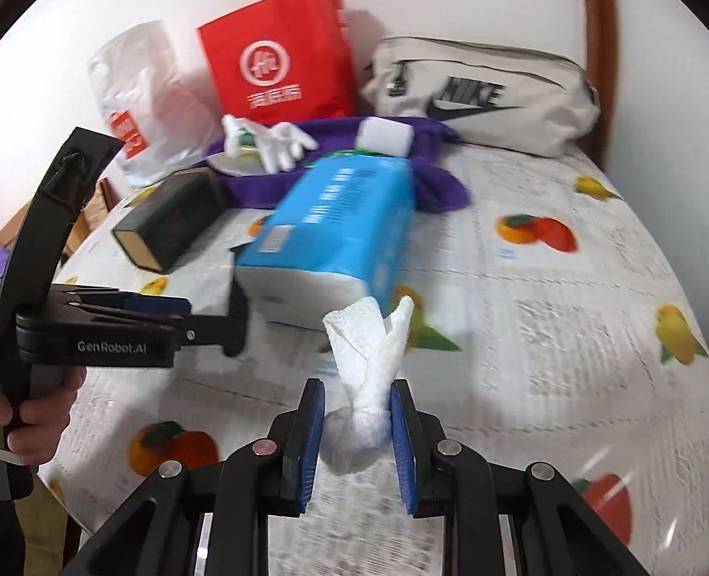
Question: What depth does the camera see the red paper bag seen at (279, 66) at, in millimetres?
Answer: 399

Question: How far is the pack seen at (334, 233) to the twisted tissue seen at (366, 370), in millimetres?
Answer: 88

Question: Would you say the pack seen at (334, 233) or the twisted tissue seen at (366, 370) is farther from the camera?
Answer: pack

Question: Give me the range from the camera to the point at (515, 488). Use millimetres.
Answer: 58

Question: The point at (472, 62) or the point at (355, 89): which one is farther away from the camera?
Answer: point at (355, 89)

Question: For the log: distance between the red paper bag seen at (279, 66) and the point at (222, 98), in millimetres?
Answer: 133

